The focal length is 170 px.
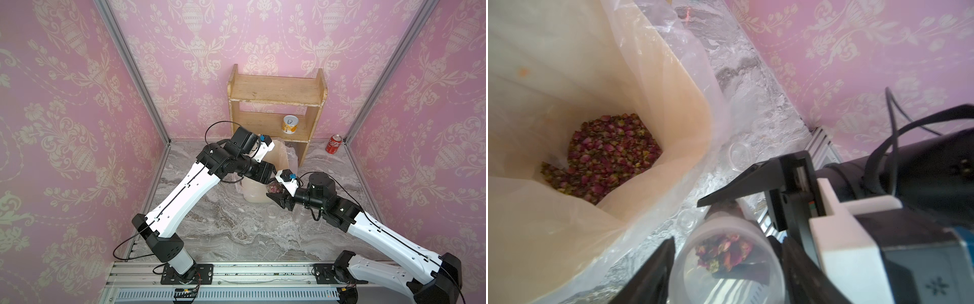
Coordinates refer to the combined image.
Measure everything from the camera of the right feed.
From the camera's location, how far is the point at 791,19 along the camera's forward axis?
54.8cm

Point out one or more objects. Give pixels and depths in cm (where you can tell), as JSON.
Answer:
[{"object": "lined bin", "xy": [695, 105], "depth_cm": 18.8}, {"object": "jar", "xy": [725, 266]}]

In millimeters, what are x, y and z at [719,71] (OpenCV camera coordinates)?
(-29, -223, 525)

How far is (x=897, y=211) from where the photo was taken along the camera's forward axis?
0.08 m

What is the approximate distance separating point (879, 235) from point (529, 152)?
39.7cm

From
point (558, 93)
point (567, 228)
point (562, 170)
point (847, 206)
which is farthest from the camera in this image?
point (562, 170)

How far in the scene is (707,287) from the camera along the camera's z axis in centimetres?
8.6

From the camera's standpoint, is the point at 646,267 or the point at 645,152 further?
the point at 645,152

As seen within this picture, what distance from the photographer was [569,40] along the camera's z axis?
0.632 ft

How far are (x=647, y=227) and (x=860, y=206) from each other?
147mm

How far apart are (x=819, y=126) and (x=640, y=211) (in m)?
0.73

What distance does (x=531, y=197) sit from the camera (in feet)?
0.42

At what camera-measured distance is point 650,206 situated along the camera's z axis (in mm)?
134

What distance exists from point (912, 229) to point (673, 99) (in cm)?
20.9

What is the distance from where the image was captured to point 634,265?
0.34 metres

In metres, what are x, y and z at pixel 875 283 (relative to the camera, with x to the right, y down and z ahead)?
(0.053, 0.045, 0.061)

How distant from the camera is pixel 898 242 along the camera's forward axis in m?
0.06

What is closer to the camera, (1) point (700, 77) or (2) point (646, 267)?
(2) point (646, 267)
